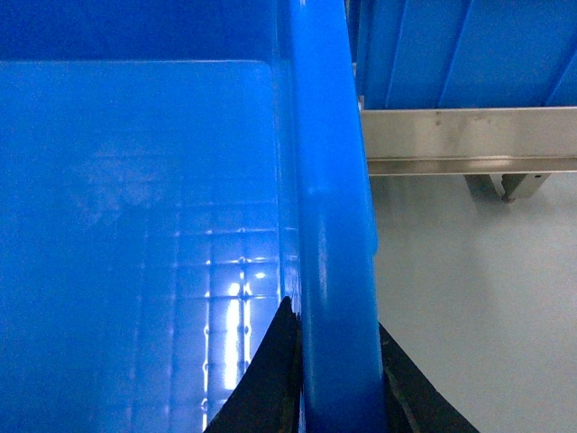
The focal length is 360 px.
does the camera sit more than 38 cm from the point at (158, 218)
No.
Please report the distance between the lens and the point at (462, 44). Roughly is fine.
Somewhere near 41 cm.
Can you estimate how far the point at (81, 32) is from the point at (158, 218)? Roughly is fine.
About 16 cm.
